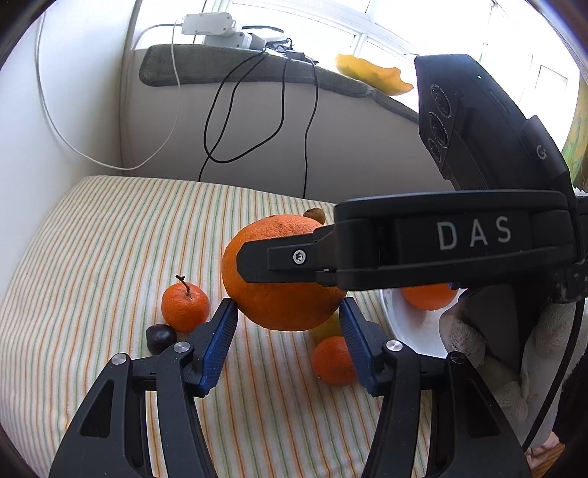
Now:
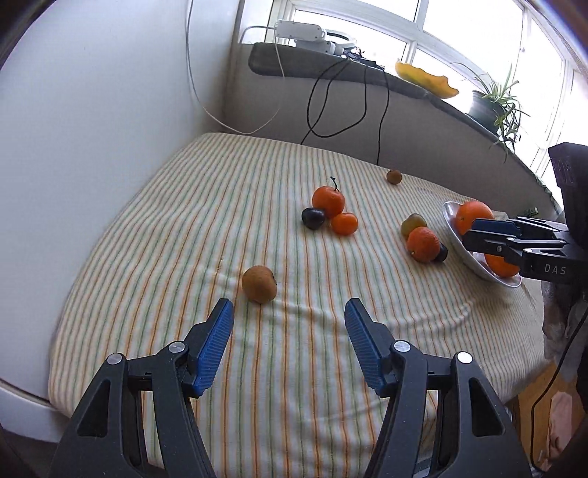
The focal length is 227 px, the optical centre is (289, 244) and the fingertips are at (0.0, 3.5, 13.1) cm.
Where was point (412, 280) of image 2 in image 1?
[312, 422]
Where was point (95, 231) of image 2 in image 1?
out of view
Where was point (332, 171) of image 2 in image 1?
[215, 226]
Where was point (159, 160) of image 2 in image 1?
[26, 232]
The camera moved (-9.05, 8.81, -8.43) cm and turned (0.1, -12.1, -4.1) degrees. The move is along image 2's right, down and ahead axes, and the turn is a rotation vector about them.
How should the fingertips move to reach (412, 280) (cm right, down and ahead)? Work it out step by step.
Match in image 1: (312, 422)
Lens distortion: too large to triangulate
Depth by eye ≈ 19.9 cm
Right of the camera ≈ 12.3 cm
Down from the camera ≈ 3.5 cm
Offset = (right, down, depth) − fingertips = (12.3, 3.5, 19.9) − (0.0, 3.5, 13.1) = (12.3, 0.0, 6.8) cm
Between the fingers? no
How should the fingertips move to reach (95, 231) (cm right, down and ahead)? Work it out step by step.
Match in image 1: out of view, so can't triangulate
Depth by eye ≈ 16.0 cm
Right of the camera ≈ -18.9 cm
Down from the camera ≈ -1.3 cm
Offset = (right, down, depth) − fingertips = (-18.9, -1.3, 16.0) − (0.0, 3.5, 13.1) = (-18.9, -4.8, 2.9) cm
Between the fingers? no
